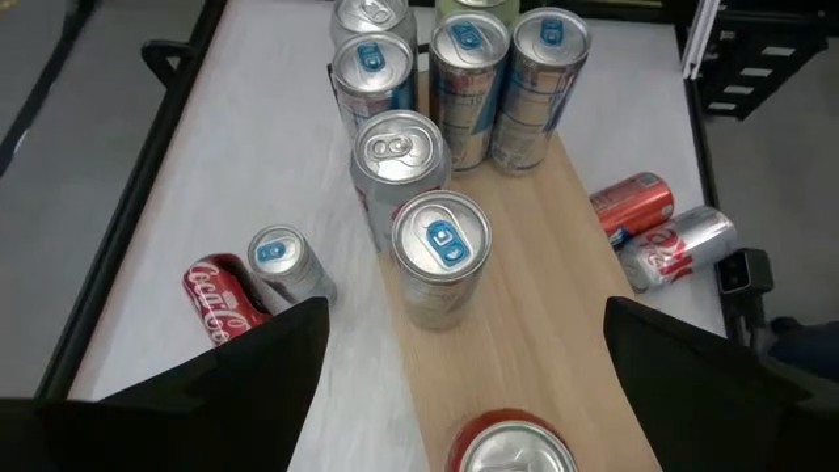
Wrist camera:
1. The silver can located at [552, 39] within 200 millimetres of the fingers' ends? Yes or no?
No
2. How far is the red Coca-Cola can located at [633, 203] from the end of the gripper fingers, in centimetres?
Right now, the red Coca-Cola can located at [633, 203] is 43.4 centimetres from the gripper tips.
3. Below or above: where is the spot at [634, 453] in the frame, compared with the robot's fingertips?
In the frame, the spot at [634, 453] is below the robot's fingertips.
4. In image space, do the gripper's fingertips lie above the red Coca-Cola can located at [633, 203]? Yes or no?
No.
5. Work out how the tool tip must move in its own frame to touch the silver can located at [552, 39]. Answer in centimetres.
The TCP reaches the silver can located at [552, 39] after a tool-frame translation of 7.4 centimetres to the right, 8.4 centimetres up and 20.7 centimetres forward.
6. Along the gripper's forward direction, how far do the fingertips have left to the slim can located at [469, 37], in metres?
Along the gripper's pointing direction, the slim can located at [469, 37] lies ahead of the fingertips by 0.208 metres.
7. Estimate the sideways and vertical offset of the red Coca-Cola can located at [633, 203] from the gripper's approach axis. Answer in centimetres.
To center the red Coca-Cola can located at [633, 203] on the tool axis, the gripper moves 22.5 centimetres to the right and 6.8 centimetres down.
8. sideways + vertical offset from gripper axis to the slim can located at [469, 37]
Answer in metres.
The sideways and vertical offset from the gripper's axis to the slim can located at [469, 37] is 0.020 metres to the right and 0.086 metres up.
